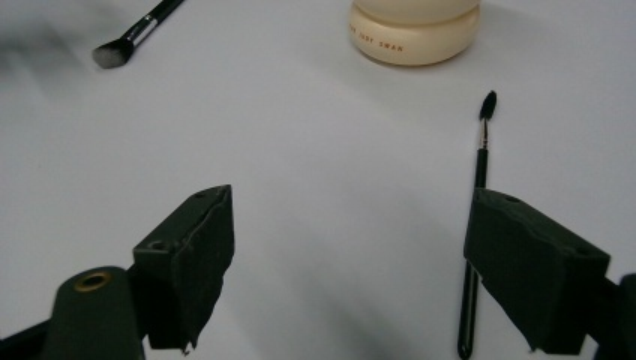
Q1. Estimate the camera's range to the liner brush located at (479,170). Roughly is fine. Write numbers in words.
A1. eighteen centimetres

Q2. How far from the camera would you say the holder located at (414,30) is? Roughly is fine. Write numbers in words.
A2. twenty-two centimetres

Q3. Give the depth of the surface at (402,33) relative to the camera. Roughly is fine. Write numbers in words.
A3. twenty-three centimetres

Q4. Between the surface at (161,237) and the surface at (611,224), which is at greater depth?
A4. the surface at (611,224)

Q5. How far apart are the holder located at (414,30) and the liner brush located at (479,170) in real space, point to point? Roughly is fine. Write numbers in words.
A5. eleven centimetres

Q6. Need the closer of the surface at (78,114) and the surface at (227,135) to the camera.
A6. the surface at (227,135)

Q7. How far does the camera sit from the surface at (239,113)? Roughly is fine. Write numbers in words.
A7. twenty-four centimetres

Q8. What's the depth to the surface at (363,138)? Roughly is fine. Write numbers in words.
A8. twenty-one centimetres

